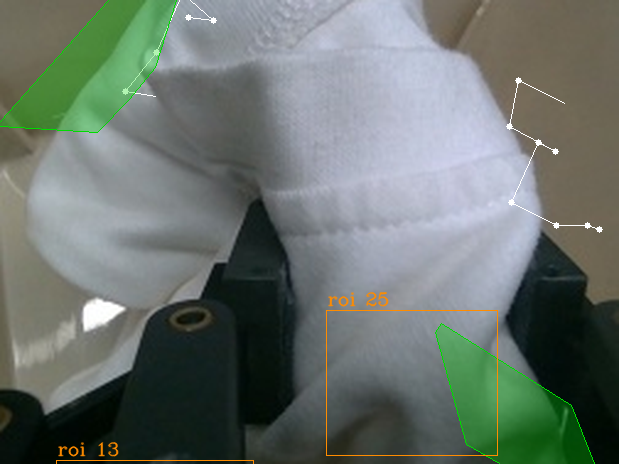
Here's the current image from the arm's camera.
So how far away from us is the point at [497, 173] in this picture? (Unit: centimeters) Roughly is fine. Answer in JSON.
{"value_cm": 7}
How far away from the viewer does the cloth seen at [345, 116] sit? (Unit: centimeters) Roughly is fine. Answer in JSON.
{"value_cm": 7}
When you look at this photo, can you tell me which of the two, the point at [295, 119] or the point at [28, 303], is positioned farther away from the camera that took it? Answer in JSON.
{"value": "point at [28, 303]"}
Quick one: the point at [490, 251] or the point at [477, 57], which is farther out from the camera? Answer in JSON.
{"value": "point at [477, 57]"}
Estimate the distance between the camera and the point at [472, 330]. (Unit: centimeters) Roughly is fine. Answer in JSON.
{"value_cm": 7}
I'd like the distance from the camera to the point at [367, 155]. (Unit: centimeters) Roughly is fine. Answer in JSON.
{"value_cm": 7}
